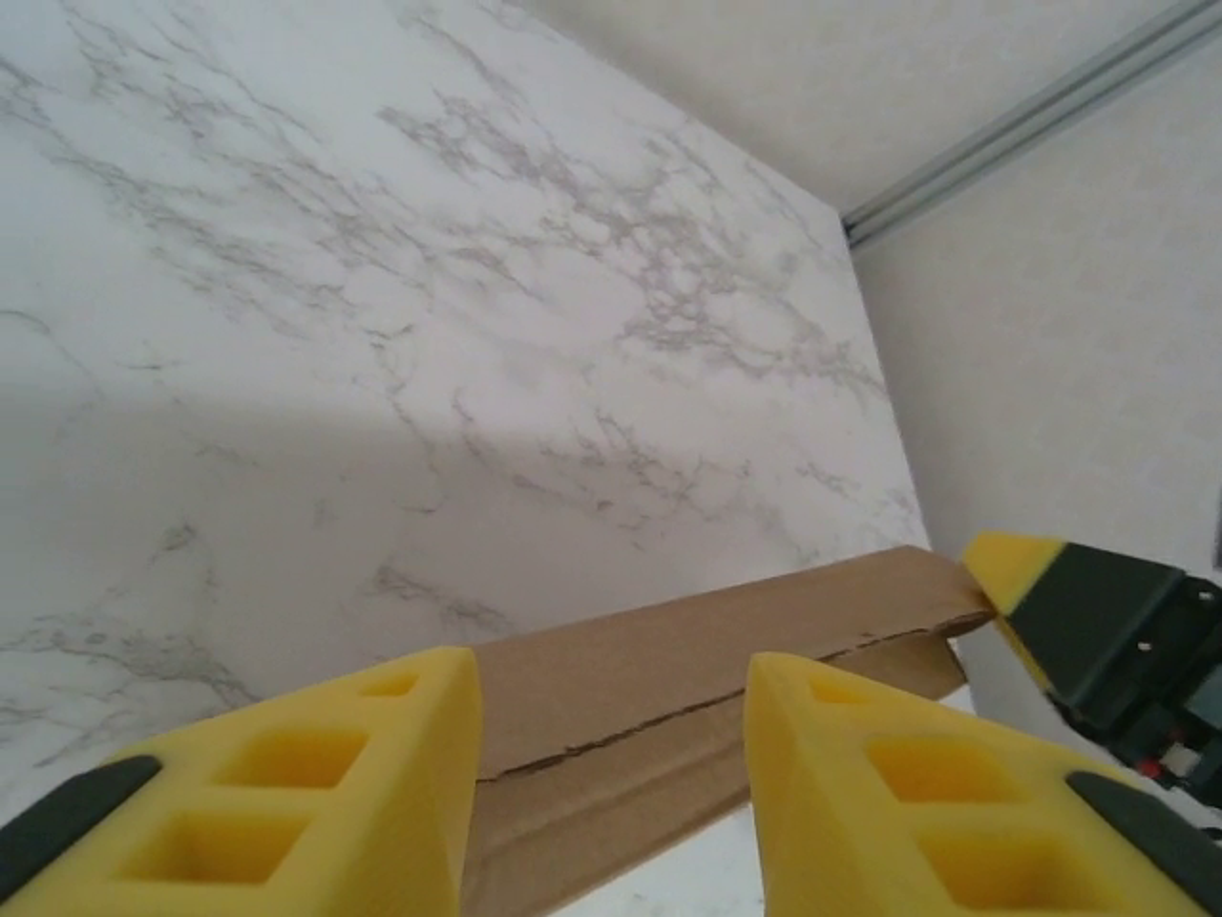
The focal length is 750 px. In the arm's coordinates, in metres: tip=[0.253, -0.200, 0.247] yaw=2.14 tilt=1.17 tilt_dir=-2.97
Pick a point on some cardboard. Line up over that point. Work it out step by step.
Cardboard: pixel (613, 715)
Going straight down, the gripper lands at: (148, 786)
Gap right in the picture ~ 0.054 m
Gap up in the picture ~ 0.010 m
Picture right, in the arm's axes = (cos(yaw), sin(yaw)) = (cos(2.14), sin(2.14)) = (-0.539, 0.842)
Picture up, in the arm's axes = (-sin(yaw), cos(yaw)) = (-0.842, -0.539)
Move = gap right * picture right + gap up * picture up = 0.054 * (-0.539, 0.842) + 0.010 * (-0.842, -0.539) = (-0.038, 0.040) m
Target = tip + move = (0.253, -0.200) + (-0.038, 0.040) = (0.215, -0.160) m
Length of the move = sqrt((-0.038)**2 + 0.040**2) = 0.055 m
Lined up already (within 0.02 m)? 0.055 >= 0.02, so no
